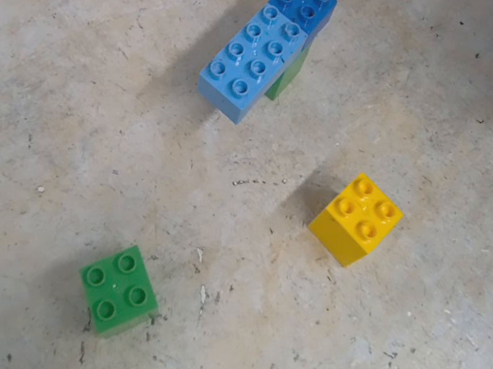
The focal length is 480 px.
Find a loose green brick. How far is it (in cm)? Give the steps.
Position in the image: (118, 291)
Edges: (87, 302), (149, 281)
Span in the image = sqrt((149 - 87)^2 + (302 - 281)^2) = 65 px
Real span: about 3.2 cm
Distance = focal length * real span / span in the image = 480 * 3.2 / 65 = 23.6 cm
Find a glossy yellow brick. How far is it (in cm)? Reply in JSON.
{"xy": [357, 219], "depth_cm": 26.3}
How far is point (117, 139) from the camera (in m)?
0.31
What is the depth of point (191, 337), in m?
0.27
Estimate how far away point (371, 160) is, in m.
0.32
